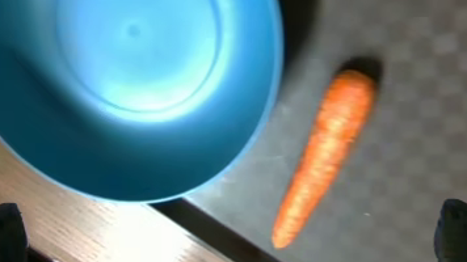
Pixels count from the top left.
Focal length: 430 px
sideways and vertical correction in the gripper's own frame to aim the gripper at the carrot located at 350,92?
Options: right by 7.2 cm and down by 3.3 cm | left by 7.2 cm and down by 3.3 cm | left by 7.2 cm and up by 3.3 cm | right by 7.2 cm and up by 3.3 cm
right by 7.2 cm and down by 3.3 cm
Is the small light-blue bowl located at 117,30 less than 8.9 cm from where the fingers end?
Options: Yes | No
No
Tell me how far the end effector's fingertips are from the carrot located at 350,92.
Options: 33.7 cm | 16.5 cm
16.5 cm
